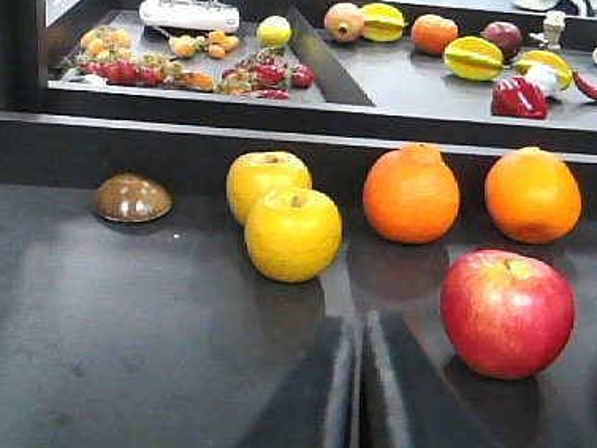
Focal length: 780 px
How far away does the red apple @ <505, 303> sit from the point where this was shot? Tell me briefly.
Approximately 0.551 m.
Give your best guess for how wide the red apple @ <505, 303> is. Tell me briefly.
Just about 0.096 m.
